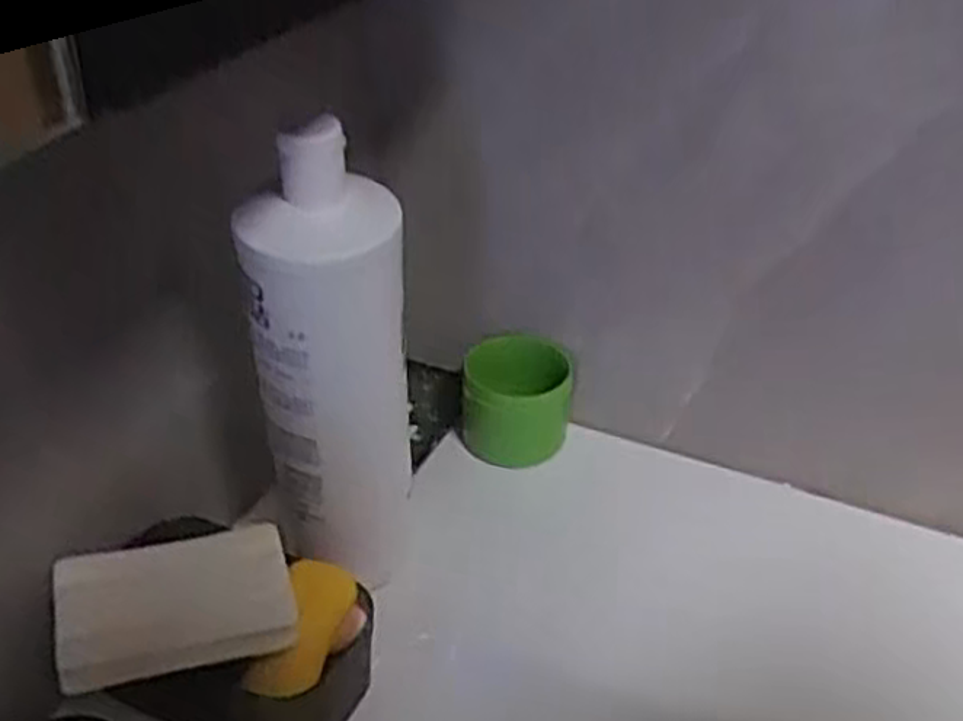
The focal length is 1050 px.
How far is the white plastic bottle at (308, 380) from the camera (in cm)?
52.0
